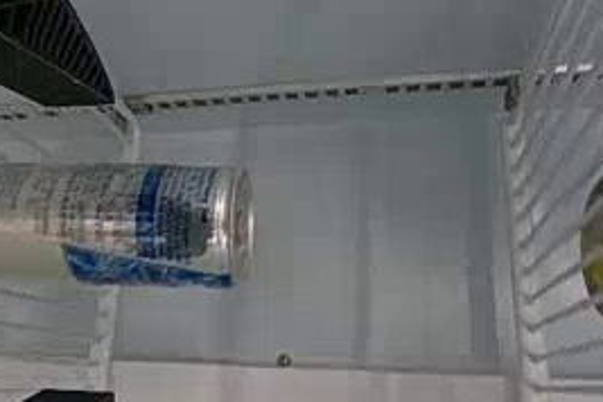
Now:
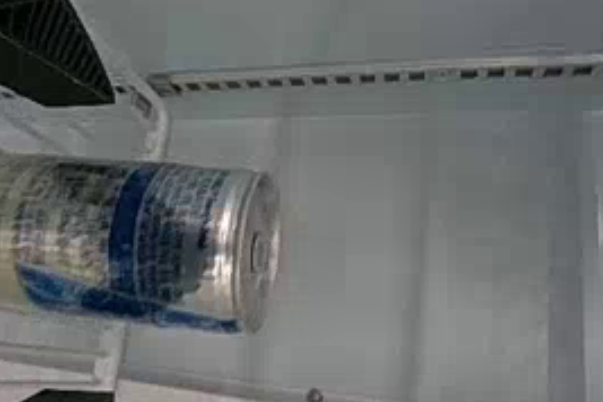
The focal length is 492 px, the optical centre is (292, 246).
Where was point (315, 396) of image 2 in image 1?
[284, 360]
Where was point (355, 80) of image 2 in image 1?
[301, 96]
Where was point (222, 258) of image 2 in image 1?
[219, 229]
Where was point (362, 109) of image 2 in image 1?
[309, 120]
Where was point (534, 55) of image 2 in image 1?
[440, 72]
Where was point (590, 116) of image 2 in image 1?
[488, 119]
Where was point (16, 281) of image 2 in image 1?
[63, 257]
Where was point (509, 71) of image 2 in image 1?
[422, 85]
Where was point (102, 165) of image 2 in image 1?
[122, 168]
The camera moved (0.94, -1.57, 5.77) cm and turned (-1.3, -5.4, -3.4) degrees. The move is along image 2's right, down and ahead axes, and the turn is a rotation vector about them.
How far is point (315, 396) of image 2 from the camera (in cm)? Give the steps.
Same point in image 1: (284, 360)
Lens distortion: small
With the camera's turn undone = (284, 360) rotated by (1.3, 5.4, 3.4) degrees = (324, 349)
Disparity in y = 349 - 396 = -47 px
Pixels from centre = 349 - 246 = 103 px
Depth = (focal length * move down - pixels from centre * move ahead) / disparity = (492 * (-1.57) - 103 * 5.77) / (-47) = (-772.44 - 594.31) / (-47) = -1366.75 / (-47) = 29.1 cm
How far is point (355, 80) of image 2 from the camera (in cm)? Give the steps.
Same point in image 1: (301, 96)
Lens distortion: small
With the camera's turn undone = (301, 96) rotated by (1.3, 5.4, 3.4) degrees = (357, 85)
Disparity in y = 85 - 80 = 5 px, too small to triangulate
Depth by eye ~ 28.9 cm
